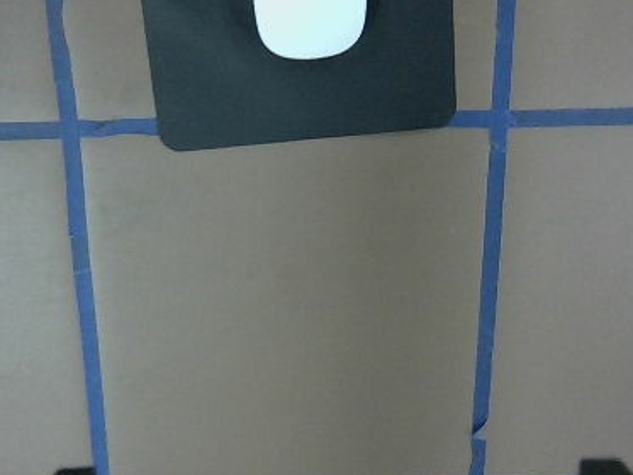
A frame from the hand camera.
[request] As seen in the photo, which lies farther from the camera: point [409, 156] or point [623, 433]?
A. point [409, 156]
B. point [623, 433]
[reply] B.
